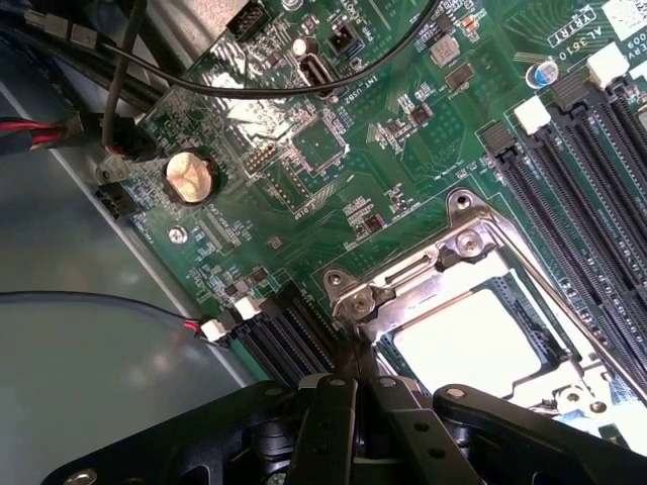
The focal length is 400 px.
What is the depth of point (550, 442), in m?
0.08
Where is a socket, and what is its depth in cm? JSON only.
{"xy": [461, 243], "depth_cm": 13.7}
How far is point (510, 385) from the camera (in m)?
0.15
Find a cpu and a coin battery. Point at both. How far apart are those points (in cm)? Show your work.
Cpu: pixel (470, 340), depth ≈ 14.6 cm
Coin battery: pixel (189, 176), depth ≈ 15.6 cm
Gap in the image plane ≈ 12.4 cm
Depth gap = 15.6 − 14.6 = 1.0 cm
Straight-line distance = √(gap in the image plane² + depth gap²) = √(12.4² + 1.0²) = 12.4 cm
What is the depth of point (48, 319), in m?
0.13
